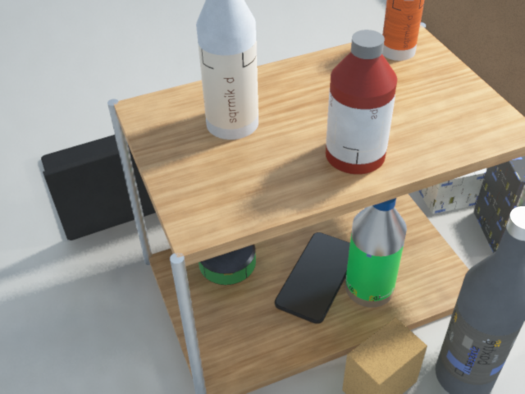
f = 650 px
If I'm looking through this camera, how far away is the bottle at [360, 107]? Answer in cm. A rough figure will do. 62 cm.
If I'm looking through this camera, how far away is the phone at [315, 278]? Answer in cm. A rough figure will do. 94 cm.
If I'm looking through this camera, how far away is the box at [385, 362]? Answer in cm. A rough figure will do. 77 cm.
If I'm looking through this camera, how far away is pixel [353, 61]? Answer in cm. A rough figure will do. 61 cm.
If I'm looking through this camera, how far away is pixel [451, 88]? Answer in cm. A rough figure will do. 79 cm.
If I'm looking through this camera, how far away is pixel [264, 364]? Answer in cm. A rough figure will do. 85 cm.
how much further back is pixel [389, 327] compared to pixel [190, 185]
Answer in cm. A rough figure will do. 12 cm.
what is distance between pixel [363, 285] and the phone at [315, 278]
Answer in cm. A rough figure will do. 8 cm.
